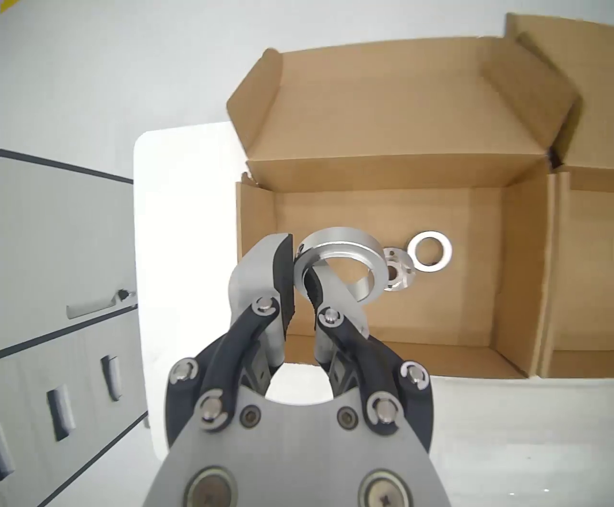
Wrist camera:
The surface at (523, 282) — depth? In m, please.
Answer: 0.236
The surface at (121, 237) — depth? In m, please.
Answer: 0.623
The surface at (417, 247) — depth? In m, please.
Answer: 0.289
The surface at (396, 229) — depth? In m, please.
Answer: 0.294
The surface at (496, 179) — depth? In m, please.
Answer: 0.251
The surface at (430, 153) — depth? In m, please.
Answer: 0.223
Is the surface at (423, 215) in excess of 0.47 metres from the lens?
Answer: no
How far are the surface at (423, 215) and the surface at (396, 229) from each other? In m, please.
Answer: 0.037
